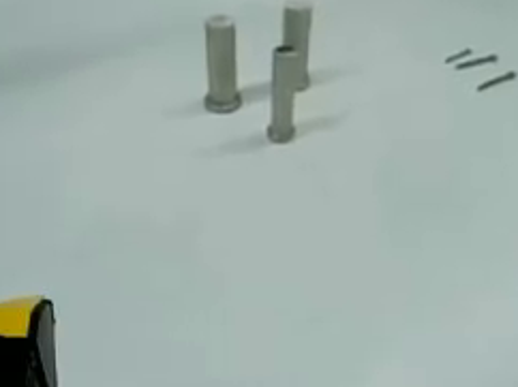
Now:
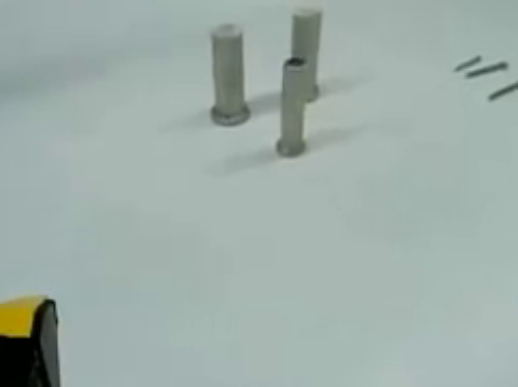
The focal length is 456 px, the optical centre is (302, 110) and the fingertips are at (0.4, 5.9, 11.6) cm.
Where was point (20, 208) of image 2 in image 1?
[17, 197]
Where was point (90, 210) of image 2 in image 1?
[86, 197]
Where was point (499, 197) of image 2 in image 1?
[488, 186]
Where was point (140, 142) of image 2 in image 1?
[135, 130]
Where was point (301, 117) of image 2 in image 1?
[291, 104]
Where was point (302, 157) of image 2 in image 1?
[292, 142]
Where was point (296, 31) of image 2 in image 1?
[287, 22]
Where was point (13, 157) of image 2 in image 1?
[12, 147]
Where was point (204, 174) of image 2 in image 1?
[198, 163]
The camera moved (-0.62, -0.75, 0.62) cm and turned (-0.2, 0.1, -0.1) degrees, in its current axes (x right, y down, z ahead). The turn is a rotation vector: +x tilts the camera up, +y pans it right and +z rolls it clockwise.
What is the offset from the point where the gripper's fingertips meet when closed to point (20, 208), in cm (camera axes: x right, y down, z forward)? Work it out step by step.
Same point in image 1: (17, 197)
Lens distortion: too large to triangulate
Depth ~ 22.7 cm
Right of the camera ~ -16.7 cm
Down from the camera ~ 5.8 cm
From the fingertips = (right, down, depth) - fingertips = (-16.7, 5.8, 22.7) - (0.4, 5.9, 11.6) = (-17.1, -0.1, 11.1) cm
Between the fingers? no
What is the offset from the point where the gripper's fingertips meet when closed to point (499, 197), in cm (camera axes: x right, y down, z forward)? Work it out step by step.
Same point in image 1: (488, 186)
Lens distortion: too large to triangulate
Depth ~ 26.3 cm
Right of the camera ~ 12.3 cm
Down from the camera ~ 5.5 cm
From the fingertips = (right, down, depth) - fingertips = (12.3, 5.5, 26.3) - (0.4, 5.9, 11.6) = (11.9, -0.4, 14.7) cm
Between the fingers? no
